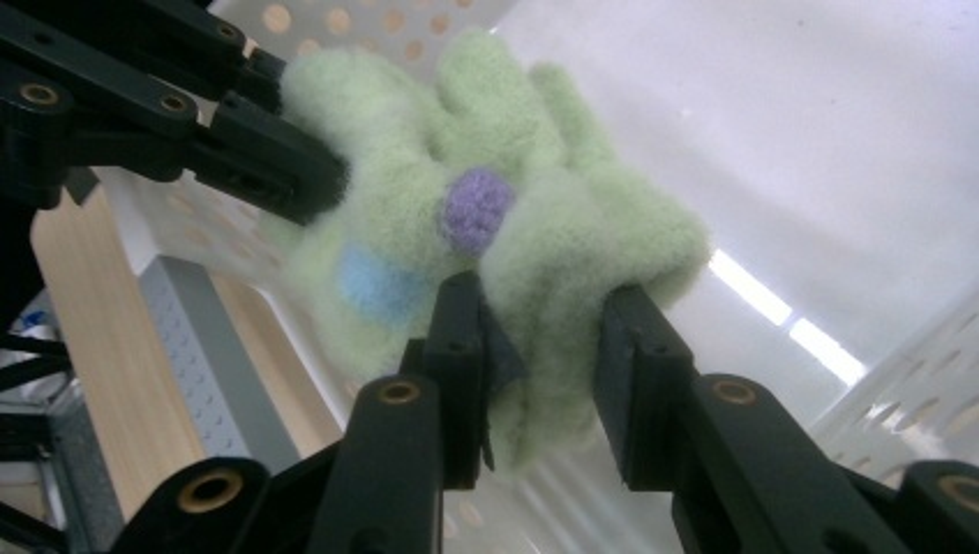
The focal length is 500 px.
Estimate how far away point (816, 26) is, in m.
0.166
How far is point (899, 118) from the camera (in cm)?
14.9
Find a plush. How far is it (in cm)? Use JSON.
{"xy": [495, 190], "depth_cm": 9.1}
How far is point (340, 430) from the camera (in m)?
0.192
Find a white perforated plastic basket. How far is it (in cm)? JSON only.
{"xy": [790, 109], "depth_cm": 16.2}
